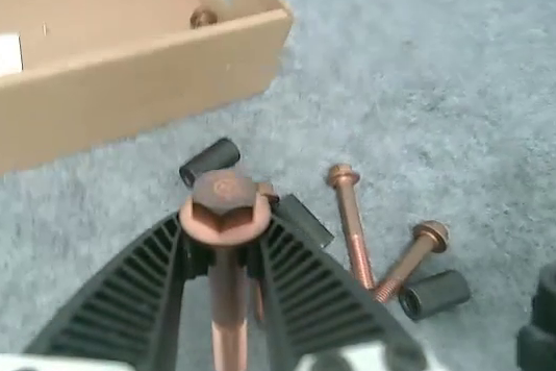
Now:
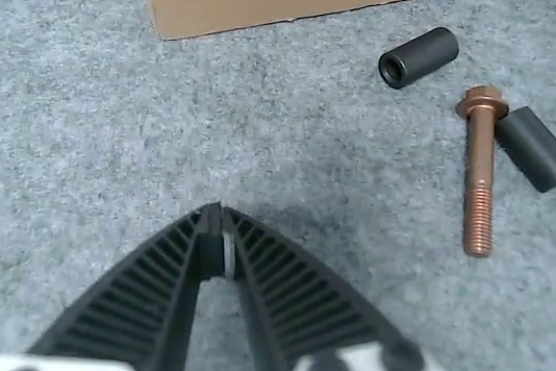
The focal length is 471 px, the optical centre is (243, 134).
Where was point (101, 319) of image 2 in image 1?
on the gripper
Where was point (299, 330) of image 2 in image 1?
on the gripper
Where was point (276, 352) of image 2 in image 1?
on the gripper
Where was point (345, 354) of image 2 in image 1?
on the gripper
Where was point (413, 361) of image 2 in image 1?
on the gripper
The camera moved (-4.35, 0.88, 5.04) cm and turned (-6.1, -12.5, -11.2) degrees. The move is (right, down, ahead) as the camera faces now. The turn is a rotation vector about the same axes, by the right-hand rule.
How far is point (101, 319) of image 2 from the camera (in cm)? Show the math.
In image 1: it moves with the camera, so can't triangulate
Depth ≈ 8.7 cm
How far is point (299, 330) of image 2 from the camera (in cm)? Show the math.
In image 1: it moves with the camera, so can't triangulate
Depth ≈ 8.4 cm
